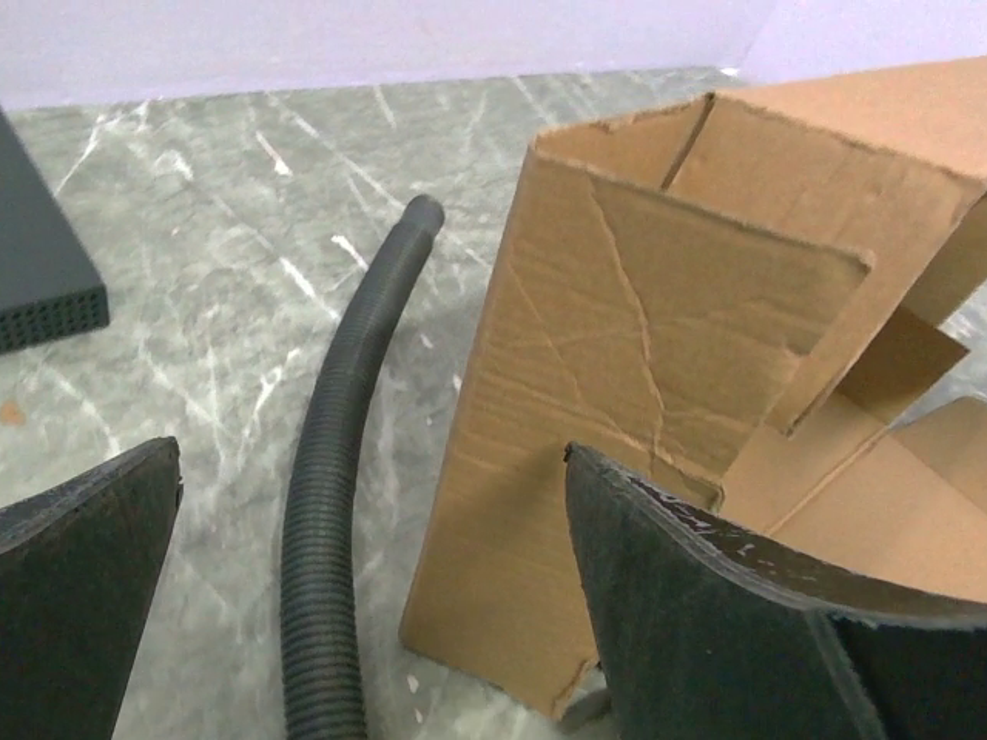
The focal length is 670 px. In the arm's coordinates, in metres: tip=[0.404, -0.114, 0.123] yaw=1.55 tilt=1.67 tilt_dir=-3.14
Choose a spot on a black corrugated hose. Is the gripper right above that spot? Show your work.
Black corrugated hose: at (320, 631)
Spot straight below the gripper: (318, 621)
Error right in the picture: about 0.001 m
Error up in the picture: about -0.003 m
Picture right, in the arm's axes = (cos(yaw), sin(yaw)) = (cos(1.55), sin(1.55)) = (0.021, 1.000)
Picture up, in the arm's axes = (-sin(yaw), cos(yaw)) = (-1.000, 0.021)
Move = error right * picture right + error up * picture up = 0.001 * (0.021, 1.000) + (-0.003) * (-1.000, 0.021) = (0.003, 0.001) m
Target = tip + move = (0.404, -0.114) + (0.003, 0.001) = (0.407, -0.113) m
Distance to move = sqrt(0.003^2 + 0.001^2) = 0.003 m
Lined up (within 0.02 m)? 0.003 < 0.02, so yes
